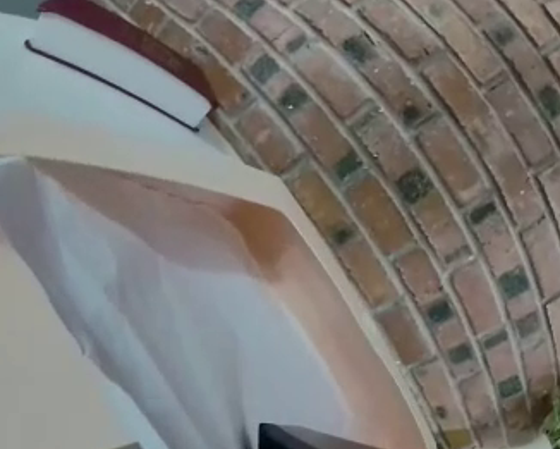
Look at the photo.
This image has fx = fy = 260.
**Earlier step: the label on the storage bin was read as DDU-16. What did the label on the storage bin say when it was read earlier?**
The label on the storage bin said DDU-16.

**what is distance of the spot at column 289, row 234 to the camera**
20.8 cm

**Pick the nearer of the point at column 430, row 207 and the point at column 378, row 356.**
The point at column 378, row 356

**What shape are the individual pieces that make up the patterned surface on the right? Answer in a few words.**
Roughly rectangular

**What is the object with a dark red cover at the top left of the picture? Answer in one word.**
Book

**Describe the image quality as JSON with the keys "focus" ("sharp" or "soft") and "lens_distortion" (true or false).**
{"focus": "soft", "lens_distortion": true}

